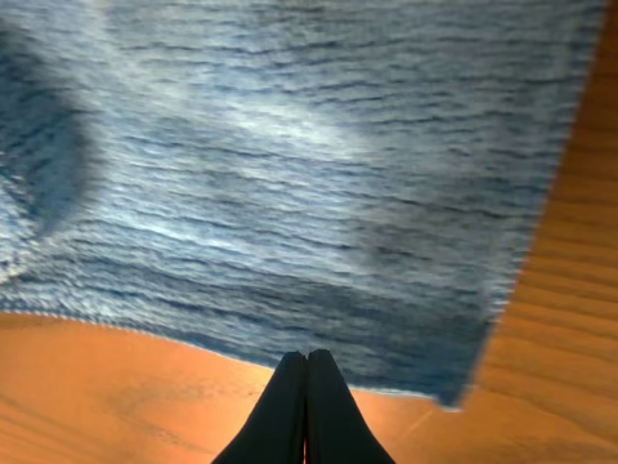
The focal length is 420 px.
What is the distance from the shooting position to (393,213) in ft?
0.330

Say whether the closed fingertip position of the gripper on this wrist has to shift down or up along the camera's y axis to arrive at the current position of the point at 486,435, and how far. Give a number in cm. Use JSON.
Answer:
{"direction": "down", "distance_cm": 3.1}

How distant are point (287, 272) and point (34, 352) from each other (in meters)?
0.135

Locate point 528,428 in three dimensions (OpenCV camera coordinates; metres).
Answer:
(0.068, 0.061, 0.129)

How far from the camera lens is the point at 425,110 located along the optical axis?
0.088 m

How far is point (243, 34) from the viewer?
0.286 ft

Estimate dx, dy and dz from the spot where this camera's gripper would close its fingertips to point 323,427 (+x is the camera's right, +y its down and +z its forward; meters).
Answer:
(0.003, -0.004, -0.029)

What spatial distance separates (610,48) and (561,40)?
0.037 ft

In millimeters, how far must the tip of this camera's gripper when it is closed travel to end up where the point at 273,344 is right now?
36

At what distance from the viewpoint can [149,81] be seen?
0.097 metres

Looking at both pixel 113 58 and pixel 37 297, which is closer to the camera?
pixel 113 58

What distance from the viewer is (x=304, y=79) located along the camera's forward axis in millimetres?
89

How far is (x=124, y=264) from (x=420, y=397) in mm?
101

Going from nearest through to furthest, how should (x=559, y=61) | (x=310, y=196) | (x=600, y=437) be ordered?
(x=559, y=61) → (x=310, y=196) → (x=600, y=437)

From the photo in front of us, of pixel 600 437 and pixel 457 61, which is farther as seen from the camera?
pixel 600 437

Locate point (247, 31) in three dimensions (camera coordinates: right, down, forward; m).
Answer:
(-0.013, -0.042, 0.087)

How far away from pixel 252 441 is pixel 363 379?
2.71 inches

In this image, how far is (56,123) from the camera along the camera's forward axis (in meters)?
0.107

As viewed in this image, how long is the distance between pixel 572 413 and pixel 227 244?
11.2 centimetres

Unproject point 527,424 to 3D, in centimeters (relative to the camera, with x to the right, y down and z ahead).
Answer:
(6.7, 5.9, 12.9)

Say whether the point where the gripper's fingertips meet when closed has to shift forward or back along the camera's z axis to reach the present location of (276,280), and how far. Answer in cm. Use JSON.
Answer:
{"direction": "forward", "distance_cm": 2.3}

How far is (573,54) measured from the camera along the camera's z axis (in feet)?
0.265

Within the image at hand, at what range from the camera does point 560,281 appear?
0.348 ft

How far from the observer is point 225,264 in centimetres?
11.9

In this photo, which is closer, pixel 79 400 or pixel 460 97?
pixel 460 97

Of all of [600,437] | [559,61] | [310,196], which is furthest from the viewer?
[600,437]

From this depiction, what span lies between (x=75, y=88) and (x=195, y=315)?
0.072 metres
